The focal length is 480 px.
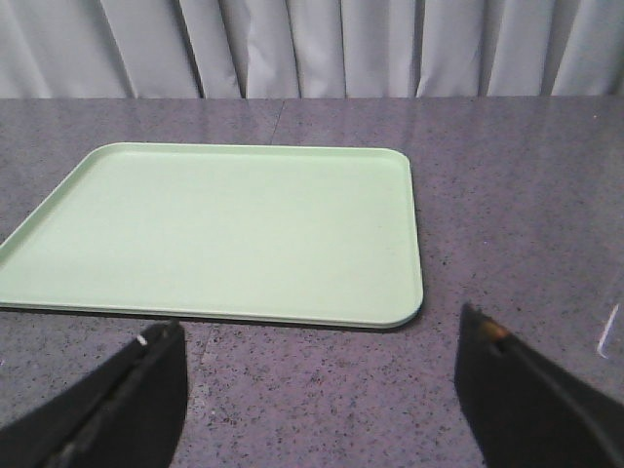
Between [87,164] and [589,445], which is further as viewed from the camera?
[87,164]

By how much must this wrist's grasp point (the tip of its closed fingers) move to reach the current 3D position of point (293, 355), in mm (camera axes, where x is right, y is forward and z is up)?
(-14, 231, -64)

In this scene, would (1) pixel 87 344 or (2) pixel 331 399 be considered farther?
(1) pixel 87 344

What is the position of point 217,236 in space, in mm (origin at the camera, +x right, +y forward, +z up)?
(-86, 453, -13)

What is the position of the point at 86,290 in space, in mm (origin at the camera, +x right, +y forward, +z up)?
(-186, 404, -56)

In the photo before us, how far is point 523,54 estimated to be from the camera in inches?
26.10

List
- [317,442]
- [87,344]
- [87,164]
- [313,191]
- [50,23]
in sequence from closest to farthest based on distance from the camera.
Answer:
[317,442], [87,344], [313,191], [87,164], [50,23]

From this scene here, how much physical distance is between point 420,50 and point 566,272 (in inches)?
15.82

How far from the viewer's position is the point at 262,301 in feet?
1.268

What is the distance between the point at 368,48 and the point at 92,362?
1.750ft

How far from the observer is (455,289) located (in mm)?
394

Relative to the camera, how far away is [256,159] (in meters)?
0.567

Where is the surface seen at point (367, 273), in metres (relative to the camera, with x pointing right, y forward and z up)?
(0.049, 0.408, -0.043)

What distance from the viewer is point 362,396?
31.9 cm

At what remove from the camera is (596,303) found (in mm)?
376

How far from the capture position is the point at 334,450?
29.1 centimetres

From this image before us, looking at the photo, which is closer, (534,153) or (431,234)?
(431,234)

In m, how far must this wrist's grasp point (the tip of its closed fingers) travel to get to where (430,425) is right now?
0.220

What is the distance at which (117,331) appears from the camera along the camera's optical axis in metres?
0.372

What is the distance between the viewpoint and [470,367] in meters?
0.106

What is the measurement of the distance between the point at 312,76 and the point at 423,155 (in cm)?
23.4

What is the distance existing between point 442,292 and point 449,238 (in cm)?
7.2

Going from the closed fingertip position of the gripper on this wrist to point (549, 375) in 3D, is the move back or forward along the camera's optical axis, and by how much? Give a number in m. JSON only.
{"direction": "back", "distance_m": 0.033}

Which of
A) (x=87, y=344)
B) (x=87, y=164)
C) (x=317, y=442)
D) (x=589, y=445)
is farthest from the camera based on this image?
(x=87, y=164)

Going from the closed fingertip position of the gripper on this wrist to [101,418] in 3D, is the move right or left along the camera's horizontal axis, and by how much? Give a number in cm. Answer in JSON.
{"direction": "left", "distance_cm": 3.5}

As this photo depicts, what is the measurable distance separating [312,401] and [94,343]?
172 mm

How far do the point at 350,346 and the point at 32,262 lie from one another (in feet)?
0.971
